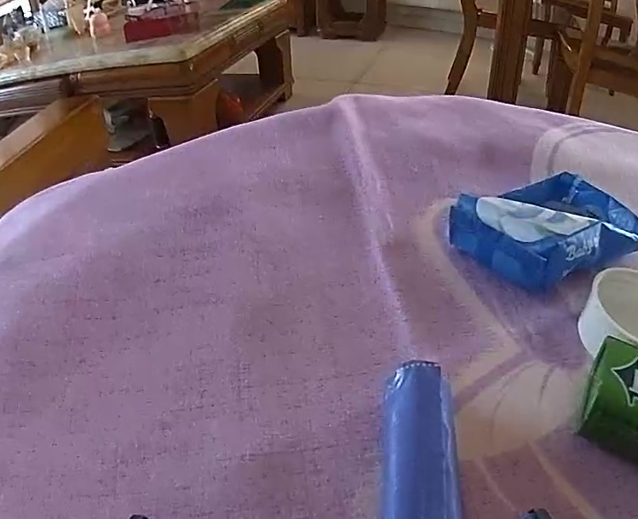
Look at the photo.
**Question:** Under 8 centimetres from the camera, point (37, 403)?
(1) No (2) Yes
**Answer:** (1)

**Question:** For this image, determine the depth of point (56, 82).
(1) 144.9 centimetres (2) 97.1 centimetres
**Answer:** (1)

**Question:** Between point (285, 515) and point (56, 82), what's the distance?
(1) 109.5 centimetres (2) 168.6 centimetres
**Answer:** (2)

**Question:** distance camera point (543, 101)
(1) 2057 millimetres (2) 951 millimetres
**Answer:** (1)

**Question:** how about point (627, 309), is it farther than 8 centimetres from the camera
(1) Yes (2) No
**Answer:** (1)

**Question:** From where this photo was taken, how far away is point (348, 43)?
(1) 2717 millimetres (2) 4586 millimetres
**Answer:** (1)

